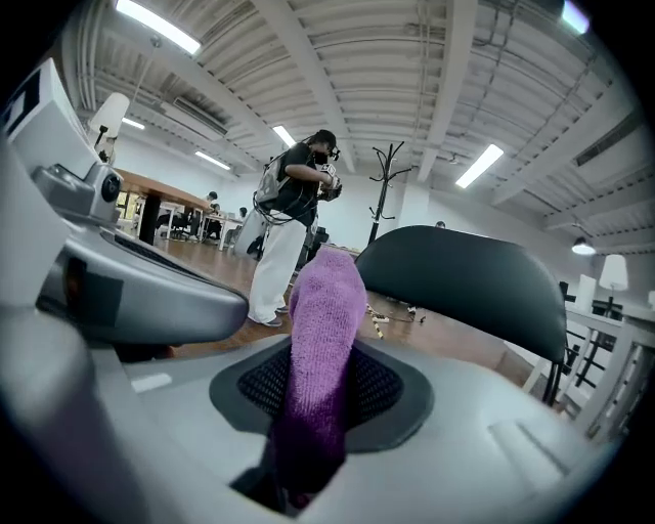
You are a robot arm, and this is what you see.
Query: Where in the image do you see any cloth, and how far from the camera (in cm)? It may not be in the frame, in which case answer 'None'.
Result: <322, 349>, 7.2 centimetres
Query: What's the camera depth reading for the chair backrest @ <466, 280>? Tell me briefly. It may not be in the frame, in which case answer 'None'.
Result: That's 20.8 centimetres.
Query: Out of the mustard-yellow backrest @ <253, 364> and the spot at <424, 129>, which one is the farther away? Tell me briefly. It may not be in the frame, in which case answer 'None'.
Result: None
